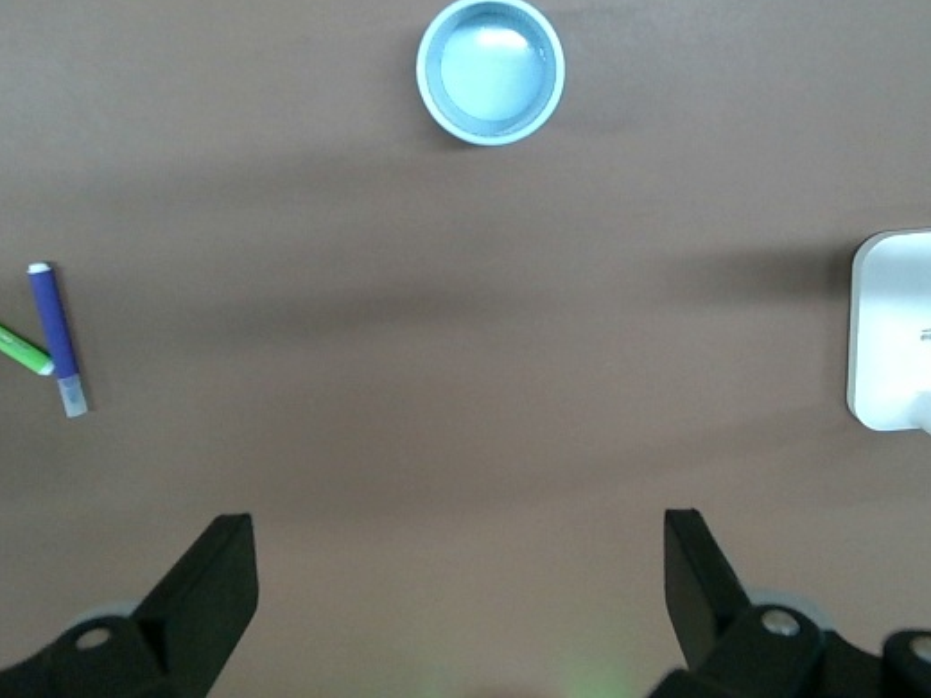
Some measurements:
<question>What's the planar correction from the current tool axis to the blue cup seen at (492, 69)? Tell me briefly.</question>
<answer>Slide 0.4 centimeters right and 16.5 centimeters up.</answer>
<question>what's the forward distance to the blue cup seen at (492, 69) from the fingertips along the gripper's axis
Tell me briefly.</question>
<answer>Approximately 36.4 centimeters.</answer>
